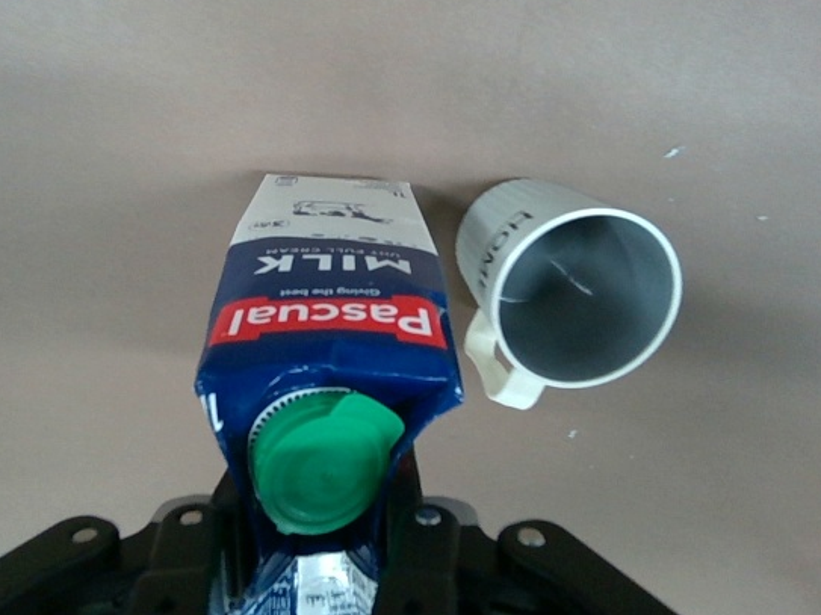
<question>gripper aperture needed for the cap?</question>
<answer>2.7 cm.</answer>
<question>Compute the depth of the cap in camera coordinates.</question>
<answer>11.3 cm.</answer>
<question>How far is the cup located at (x=573, y=278) from the cap located at (x=321, y=449)?</question>
<answer>25.2 cm.</answer>
